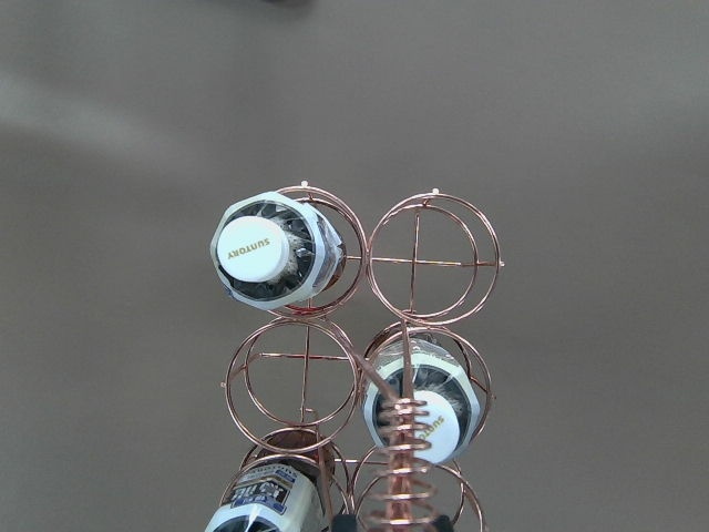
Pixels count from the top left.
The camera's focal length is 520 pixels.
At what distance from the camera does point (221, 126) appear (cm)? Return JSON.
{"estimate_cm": 51.9}
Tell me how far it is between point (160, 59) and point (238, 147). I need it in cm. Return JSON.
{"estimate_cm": 11.6}
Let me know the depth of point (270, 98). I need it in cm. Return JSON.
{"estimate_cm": 51.7}
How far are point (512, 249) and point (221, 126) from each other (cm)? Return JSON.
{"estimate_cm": 32.2}
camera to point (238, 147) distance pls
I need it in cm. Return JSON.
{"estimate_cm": 52.0}
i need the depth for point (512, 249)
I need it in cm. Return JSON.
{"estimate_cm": 53.1}
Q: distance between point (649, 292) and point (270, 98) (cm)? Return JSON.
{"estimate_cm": 43.9}
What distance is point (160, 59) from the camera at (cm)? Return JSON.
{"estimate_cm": 51.3}
